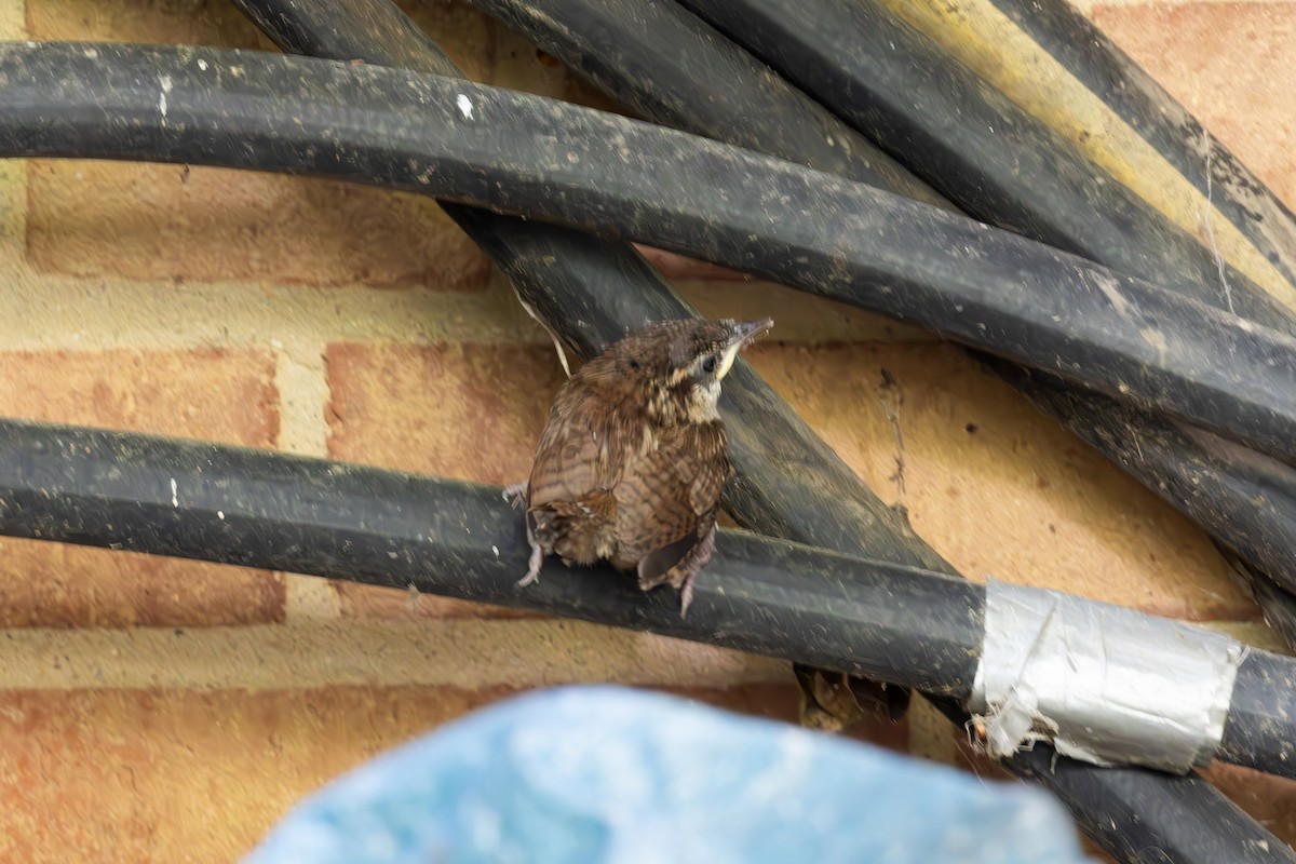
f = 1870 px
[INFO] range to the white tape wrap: 0.601 m
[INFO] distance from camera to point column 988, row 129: 0.642 m
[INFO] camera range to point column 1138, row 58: 0.697 m
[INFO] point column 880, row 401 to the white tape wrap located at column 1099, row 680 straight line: 0.145 m
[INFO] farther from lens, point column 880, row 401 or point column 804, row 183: point column 880, row 401
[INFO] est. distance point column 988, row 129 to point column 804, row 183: 0.079 m
